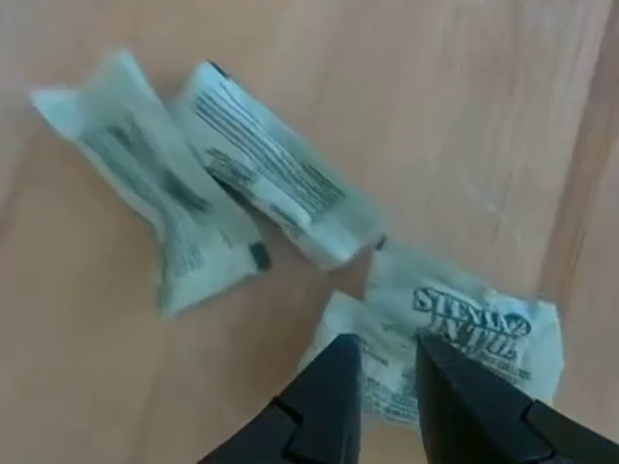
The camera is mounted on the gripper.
breadth of the small pale green wrinkly packet at column 252, row 153 (cm) = 2.0
the small pale green wrinkly packet at column 252, row 153 depth value (cm) = 12.2
the small pale green wrinkly packet at column 252, row 153 maximum length (cm) = 5.6
